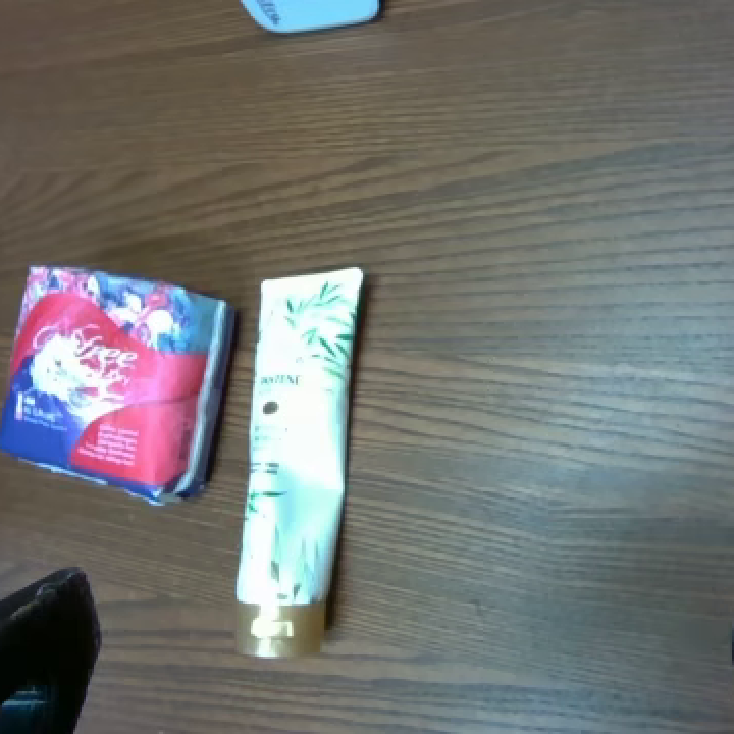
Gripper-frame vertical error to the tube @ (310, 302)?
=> down 5.5 centimeters
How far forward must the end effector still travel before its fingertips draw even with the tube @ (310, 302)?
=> 29.0 centimeters
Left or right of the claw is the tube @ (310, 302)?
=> left
